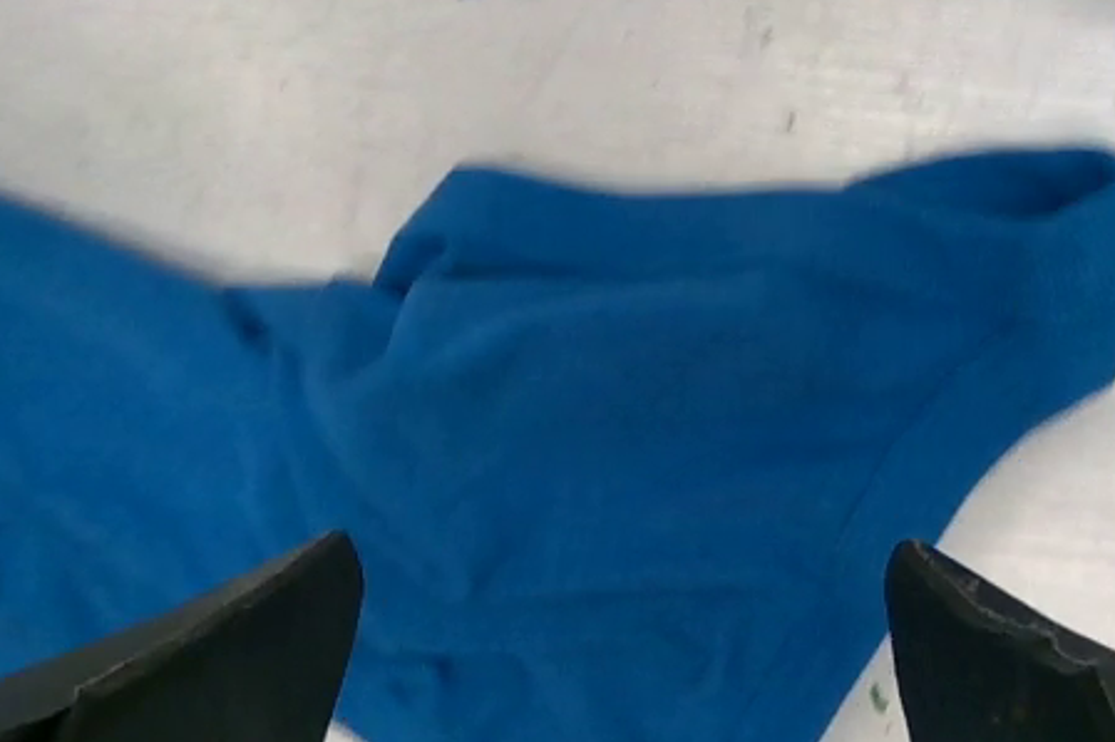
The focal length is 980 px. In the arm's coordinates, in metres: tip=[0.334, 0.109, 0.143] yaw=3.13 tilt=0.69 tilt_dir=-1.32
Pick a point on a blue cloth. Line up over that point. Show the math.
Blue cloth: at (624, 440)
Going straight down, the gripper lands at: (728, 423)
Offset right in the image ≈ -0.027 m
Offset up in the image ≈ -0.005 m
Image right, in the arm's axes = (cos(yaw), sin(yaw)) = (cos(3.13), sin(3.13)) = (-1.000, 0.012)
Image up, in the arm's axes = (-sin(yaw), cos(yaw)) = (-0.012, -1.000)
Move = offset right × image right + offset up × image up = -0.027 × (-1.000, 0.012) + (-0.005) × (-0.012, -1.000) = (0.027, 0.005) m
Goal = tip + move = (0.334, 0.109) + (0.027, 0.005) = (0.361, 0.114) m
Length of the move = √(0.027² + 0.005²) = 0.027 m
Lined up already (within 0.02 m)? 0.027 ≥ 0.02, so no
